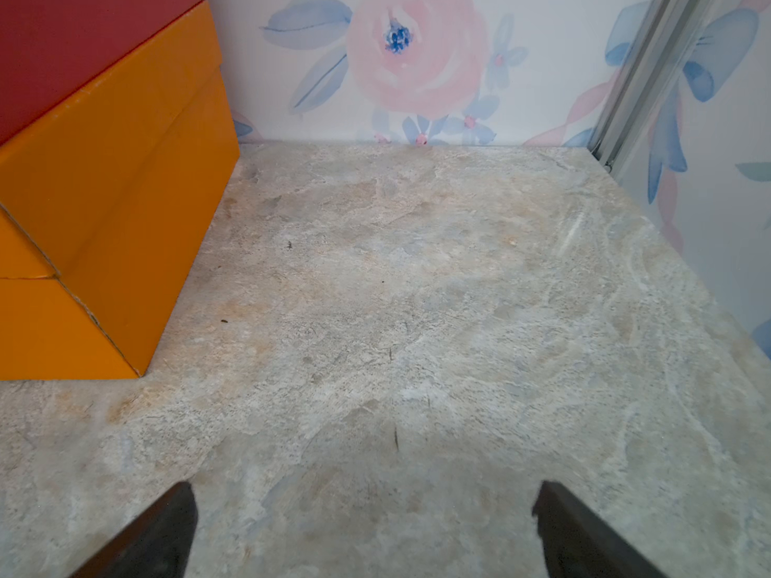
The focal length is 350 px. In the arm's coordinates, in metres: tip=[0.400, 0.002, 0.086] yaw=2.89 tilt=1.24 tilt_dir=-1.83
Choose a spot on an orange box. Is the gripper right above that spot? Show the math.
Orange box: at (50, 237)
Where the gripper would land: (372, 562)
Gap right in the image ≈ -0.127 m
Gap up in the image ≈ 0.081 m
Image right, in the arm's axes = (cos(yaw), sin(yaw)) = (cos(2.89), sin(2.89)) = (-0.969, 0.249)
Image up, in the arm's axes = (-sin(yaw), cos(yaw)) = (-0.249, -0.969)
Move = gap right × image right + gap up × image up = -0.127 × (-0.969, 0.249) + 0.081 × (-0.249, -0.969) = (0.103, -0.110) m
Goal = tip + move = (0.400, 0.002) + (0.103, -0.110) = (0.503, -0.108) m
Length of the move = √(0.103² + (-0.110)²) = 0.151 m
Lined up (within 0.02 m)? 0.151 ≥ 0.02, so no
